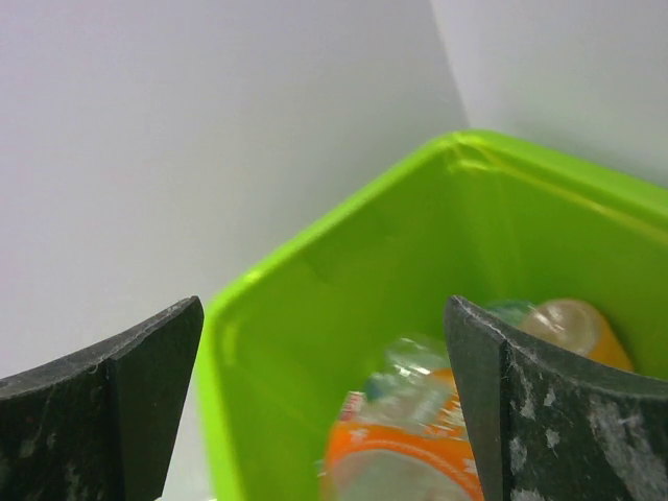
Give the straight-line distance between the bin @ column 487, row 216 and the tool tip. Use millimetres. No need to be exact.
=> 286
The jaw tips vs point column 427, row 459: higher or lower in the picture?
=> higher
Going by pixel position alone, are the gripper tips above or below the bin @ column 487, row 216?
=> below
